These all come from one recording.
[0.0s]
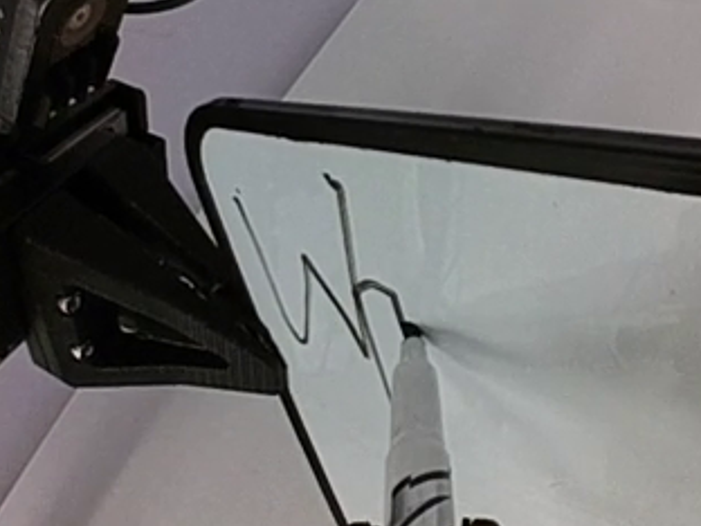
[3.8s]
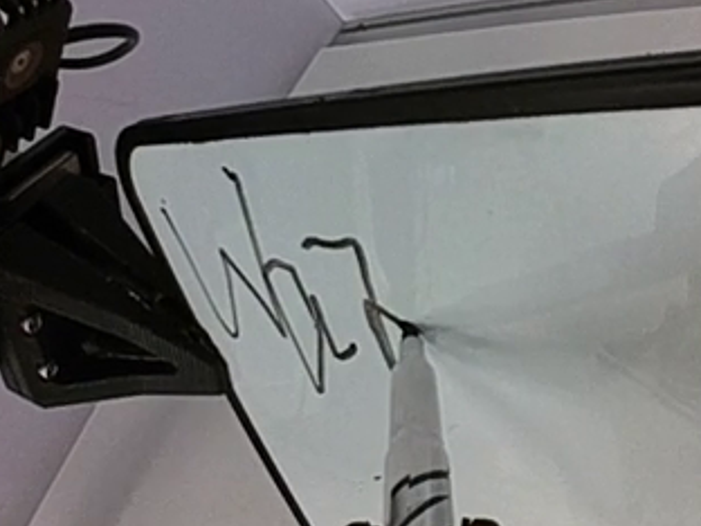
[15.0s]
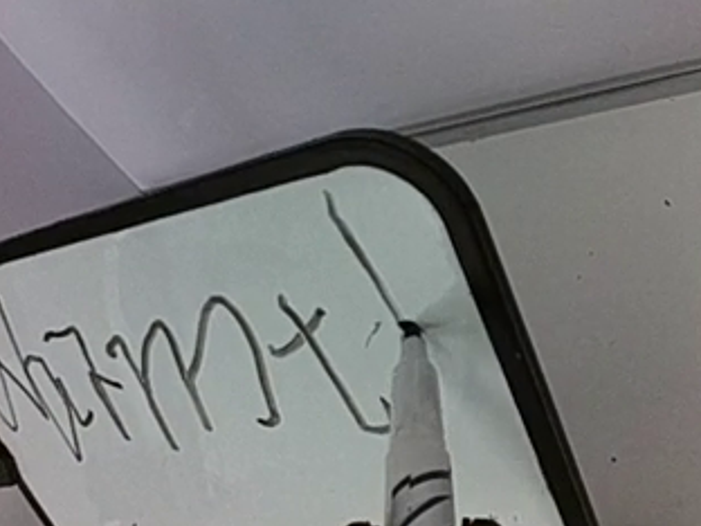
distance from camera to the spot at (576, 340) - 43.5cm
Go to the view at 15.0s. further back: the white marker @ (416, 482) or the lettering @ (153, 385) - the lettering
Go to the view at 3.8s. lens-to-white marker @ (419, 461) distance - 11.1cm
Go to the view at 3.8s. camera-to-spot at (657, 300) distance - 10.4cm
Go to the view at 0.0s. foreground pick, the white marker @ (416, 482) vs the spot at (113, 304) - the white marker @ (416, 482)
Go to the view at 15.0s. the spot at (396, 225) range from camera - 13.8cm
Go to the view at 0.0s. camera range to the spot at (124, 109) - 24.8cm
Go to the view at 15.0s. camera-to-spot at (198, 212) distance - 15.8cm
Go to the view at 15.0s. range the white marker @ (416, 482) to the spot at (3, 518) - 67.0cm
